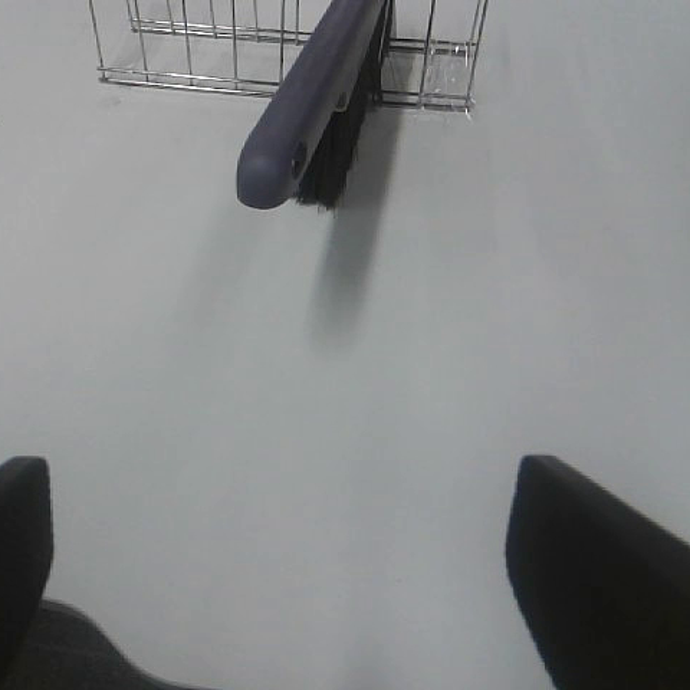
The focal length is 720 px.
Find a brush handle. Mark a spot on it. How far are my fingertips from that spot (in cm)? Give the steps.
Where the fingertips would meet: at (281, 507), depth ≈ 12.0 cm
Brush handle: at (275, 157), depth ≈ 32.7 cm
Forward = object depth - fingertip depth = 32.7 - 12.0 = 20.7 cm
Right of the fingertips ≈ -0.3 cm
Down from the fingertips ≈ -10.5 cm
Distance = sqrt(forward^2 + right^2 + down^2) = sqrt(20.7^2 + (-0.3)^2 + (-10.5)^2) = 23.2 cm
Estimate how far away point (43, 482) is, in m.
0.12
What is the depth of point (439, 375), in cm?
41.1
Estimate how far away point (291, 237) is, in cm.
48.0
